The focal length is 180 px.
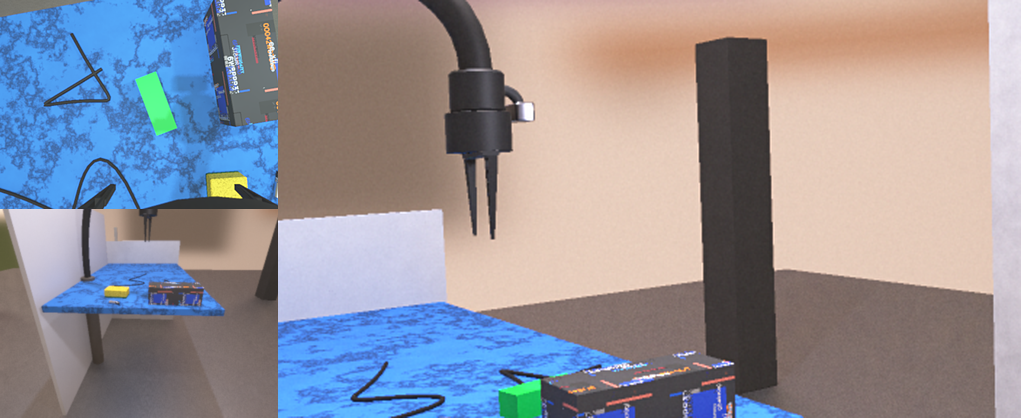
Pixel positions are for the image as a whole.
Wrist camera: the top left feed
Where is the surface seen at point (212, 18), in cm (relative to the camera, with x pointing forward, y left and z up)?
(31.4, -12.9, 14.9)

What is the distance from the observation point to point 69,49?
15.46 inches

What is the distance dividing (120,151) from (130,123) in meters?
0.059

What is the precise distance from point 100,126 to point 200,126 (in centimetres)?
20.1

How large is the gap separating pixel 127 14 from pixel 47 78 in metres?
0.209

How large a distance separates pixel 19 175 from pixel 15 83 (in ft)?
0.609

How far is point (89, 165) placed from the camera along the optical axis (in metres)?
0.373

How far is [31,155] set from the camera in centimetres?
39.3

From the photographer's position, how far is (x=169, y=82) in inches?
14.54

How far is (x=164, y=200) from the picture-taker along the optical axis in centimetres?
36.1

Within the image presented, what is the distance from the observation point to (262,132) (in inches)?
13.63

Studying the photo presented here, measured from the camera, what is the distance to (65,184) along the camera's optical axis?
383mm

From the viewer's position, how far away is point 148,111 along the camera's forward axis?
337 mm

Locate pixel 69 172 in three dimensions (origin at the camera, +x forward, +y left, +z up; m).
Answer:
(0.383, 0.139, -0.139)

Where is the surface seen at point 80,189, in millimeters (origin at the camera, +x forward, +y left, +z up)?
(374, 116, -169)

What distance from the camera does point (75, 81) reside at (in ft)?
1.276
